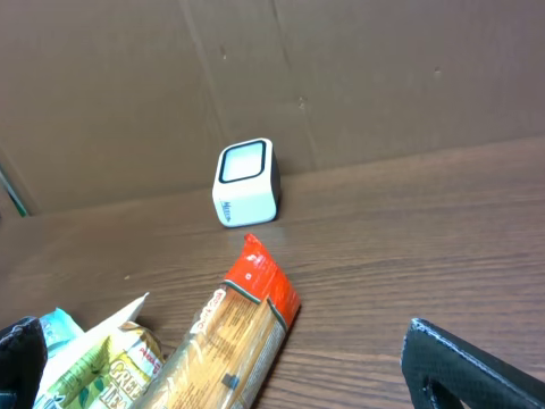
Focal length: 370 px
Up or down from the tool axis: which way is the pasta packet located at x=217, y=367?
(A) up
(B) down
B
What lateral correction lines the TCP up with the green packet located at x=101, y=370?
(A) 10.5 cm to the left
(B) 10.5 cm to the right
A
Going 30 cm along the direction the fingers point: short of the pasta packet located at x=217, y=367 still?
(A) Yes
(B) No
B
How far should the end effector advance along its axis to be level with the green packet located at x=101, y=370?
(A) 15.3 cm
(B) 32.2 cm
A
